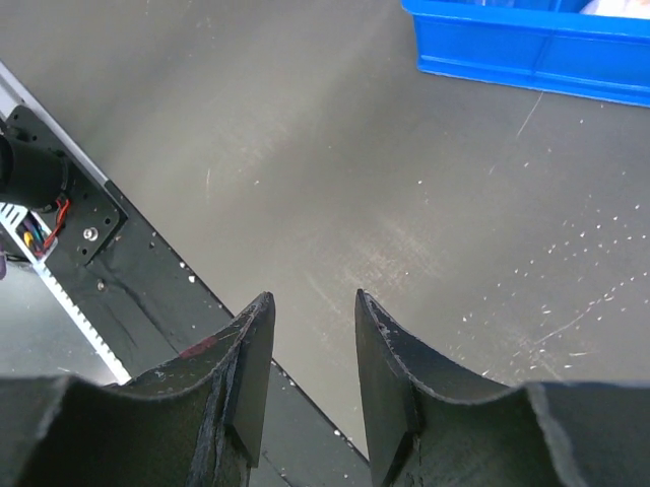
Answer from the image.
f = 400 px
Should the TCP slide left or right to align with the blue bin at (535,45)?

right

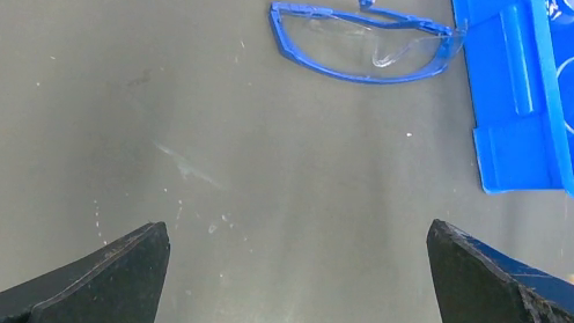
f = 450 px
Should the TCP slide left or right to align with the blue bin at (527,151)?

right

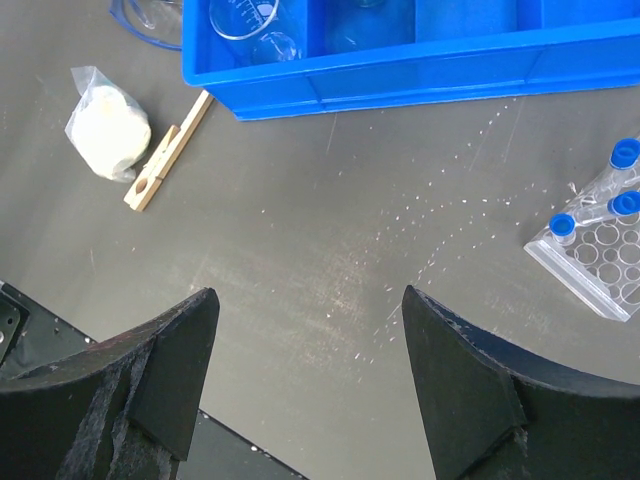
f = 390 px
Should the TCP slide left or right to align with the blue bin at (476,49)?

right

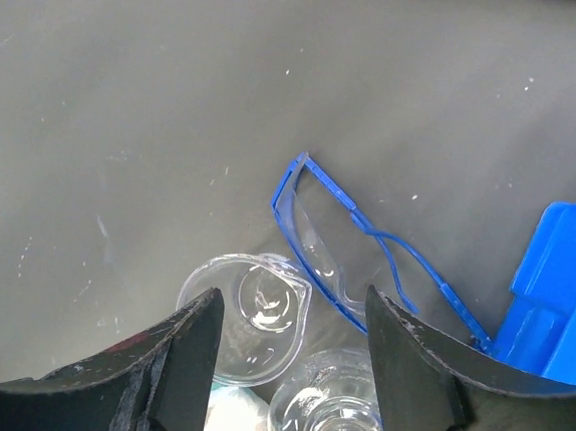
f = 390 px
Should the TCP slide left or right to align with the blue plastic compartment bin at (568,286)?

right

